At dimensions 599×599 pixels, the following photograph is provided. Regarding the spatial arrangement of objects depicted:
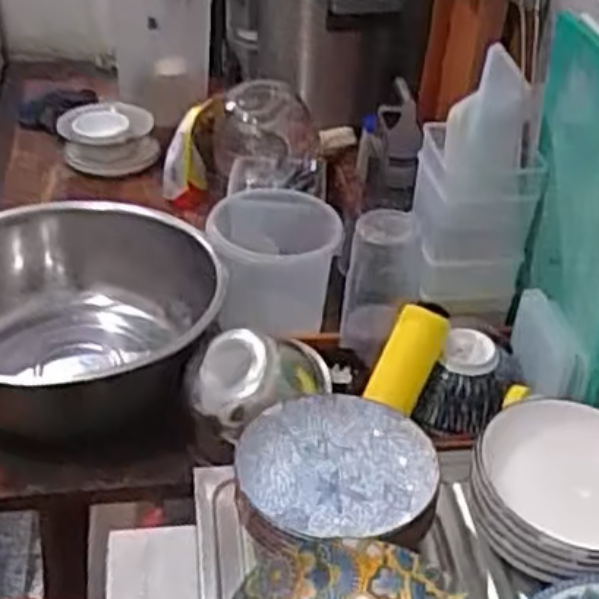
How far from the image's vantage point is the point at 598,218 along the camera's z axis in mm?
1063

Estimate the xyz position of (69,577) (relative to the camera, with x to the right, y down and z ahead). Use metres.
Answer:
(-0.307, 0.371, 1.232)

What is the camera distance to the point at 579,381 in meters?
1.104

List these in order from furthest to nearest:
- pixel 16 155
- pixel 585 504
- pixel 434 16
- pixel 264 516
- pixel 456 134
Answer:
pixel 16 155, pixel 434 16, pixel 456 134, pixel 585 504, pixel 264 516

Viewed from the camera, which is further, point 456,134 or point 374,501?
point 456,134

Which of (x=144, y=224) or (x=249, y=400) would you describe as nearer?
(x=249, y=400)

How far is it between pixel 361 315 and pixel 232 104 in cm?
47.4

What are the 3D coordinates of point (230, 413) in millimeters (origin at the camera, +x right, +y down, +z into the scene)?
(-76, 127, 1036)

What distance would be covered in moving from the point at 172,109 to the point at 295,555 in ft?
4.031

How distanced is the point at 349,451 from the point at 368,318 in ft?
0.799

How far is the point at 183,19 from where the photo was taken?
1721 mm

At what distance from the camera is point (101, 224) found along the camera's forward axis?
1.277m

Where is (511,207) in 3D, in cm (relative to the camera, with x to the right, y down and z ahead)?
(26.7, -11.5, 118.7)

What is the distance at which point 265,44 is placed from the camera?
1.639 m

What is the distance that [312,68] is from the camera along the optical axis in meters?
1.631

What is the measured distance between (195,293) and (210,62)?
63.4cm

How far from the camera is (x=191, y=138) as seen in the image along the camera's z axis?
1.529 m

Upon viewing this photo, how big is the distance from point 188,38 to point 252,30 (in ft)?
0.482

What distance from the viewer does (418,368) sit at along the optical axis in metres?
1.121

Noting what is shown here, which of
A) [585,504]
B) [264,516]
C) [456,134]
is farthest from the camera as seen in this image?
[456,134]

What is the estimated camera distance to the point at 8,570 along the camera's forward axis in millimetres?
1825

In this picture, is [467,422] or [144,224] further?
[144,224]

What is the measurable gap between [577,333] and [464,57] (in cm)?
48.6
